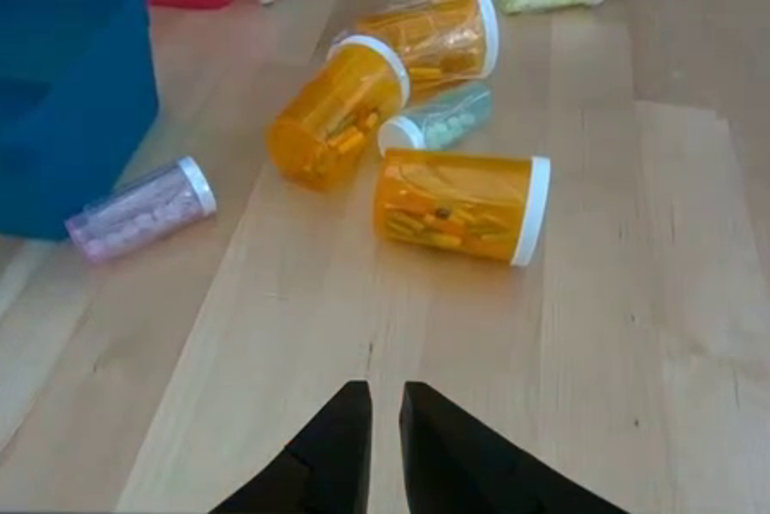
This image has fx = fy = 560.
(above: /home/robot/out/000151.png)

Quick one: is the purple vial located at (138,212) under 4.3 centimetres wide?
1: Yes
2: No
1: Yes
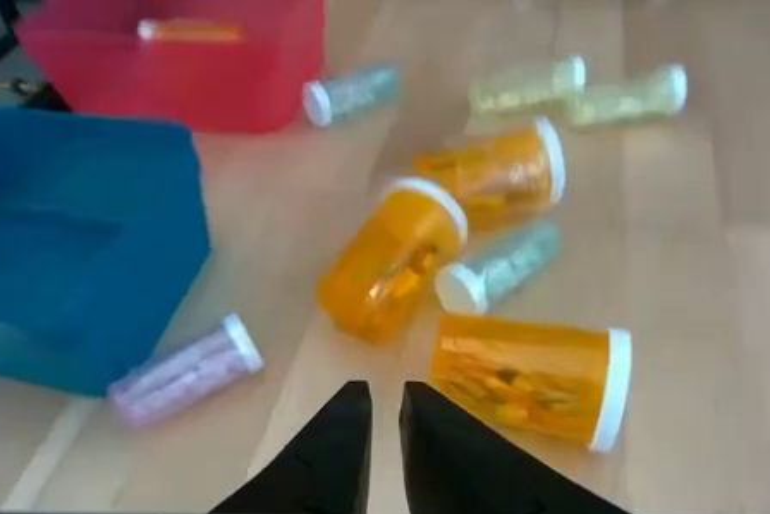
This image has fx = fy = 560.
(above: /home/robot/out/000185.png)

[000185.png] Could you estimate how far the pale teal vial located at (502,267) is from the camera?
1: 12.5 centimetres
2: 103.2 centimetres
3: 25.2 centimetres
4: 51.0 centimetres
3: 25.2 centimetres
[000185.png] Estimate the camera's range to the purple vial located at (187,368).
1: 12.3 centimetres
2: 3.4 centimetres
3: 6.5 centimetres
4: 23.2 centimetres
4: 23.2 centimetres
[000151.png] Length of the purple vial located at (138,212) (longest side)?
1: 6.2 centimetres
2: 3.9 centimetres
1: 6.2 centimetres
